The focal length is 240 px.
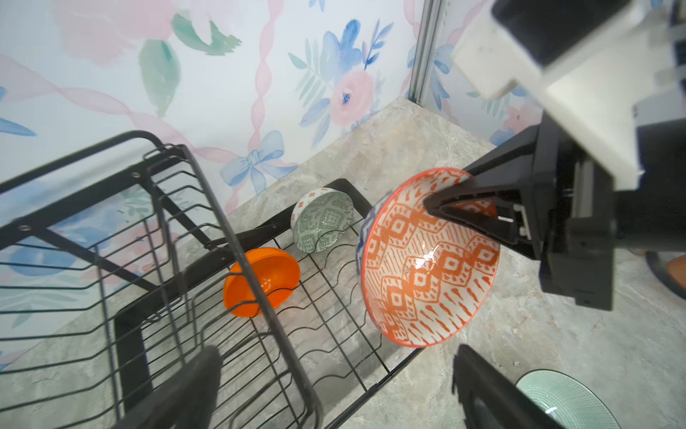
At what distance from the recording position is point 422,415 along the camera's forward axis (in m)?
0.317

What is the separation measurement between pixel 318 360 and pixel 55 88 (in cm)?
44.7

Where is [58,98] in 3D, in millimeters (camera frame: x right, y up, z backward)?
(-317, 130, -272)

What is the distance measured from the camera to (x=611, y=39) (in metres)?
0.078

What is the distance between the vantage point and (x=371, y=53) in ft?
1.759

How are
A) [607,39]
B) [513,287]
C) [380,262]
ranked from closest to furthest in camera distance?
[607,39], [380,262], [513,287]

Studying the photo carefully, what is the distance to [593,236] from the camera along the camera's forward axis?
9.7 cm

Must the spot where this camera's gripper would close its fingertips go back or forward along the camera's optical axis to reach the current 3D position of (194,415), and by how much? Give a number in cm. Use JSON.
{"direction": "back", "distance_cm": 1.7}

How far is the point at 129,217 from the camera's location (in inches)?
15.42

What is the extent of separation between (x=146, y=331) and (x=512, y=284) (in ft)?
1.991

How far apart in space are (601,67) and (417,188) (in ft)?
0.346

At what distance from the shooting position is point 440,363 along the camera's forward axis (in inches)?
13.64

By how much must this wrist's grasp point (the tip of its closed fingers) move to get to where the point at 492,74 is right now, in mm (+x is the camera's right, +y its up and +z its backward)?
(66, 108, -6)

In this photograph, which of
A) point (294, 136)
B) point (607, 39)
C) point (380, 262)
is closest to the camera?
point (607, 39)

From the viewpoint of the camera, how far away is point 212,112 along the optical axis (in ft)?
1.275

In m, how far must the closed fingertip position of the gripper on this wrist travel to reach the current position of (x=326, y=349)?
0.300

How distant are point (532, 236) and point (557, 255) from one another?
2.7cm

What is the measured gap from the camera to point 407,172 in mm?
540

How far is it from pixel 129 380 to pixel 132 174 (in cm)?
24.9

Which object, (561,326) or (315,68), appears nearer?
(561,326)

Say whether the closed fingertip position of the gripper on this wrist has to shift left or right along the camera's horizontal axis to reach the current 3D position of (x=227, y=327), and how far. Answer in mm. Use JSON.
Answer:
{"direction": "left", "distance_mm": 178}

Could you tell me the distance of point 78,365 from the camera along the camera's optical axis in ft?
1.223

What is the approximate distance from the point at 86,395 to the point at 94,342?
0.233 feet

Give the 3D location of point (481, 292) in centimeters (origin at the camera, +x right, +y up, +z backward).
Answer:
(11.2, -5.3, -18.7)

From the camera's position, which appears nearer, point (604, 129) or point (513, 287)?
point (604, 129)

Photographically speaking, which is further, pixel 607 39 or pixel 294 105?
pixel 294 105

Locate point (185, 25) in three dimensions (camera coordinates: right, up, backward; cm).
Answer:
(-19.5, 23.4, -30.8)
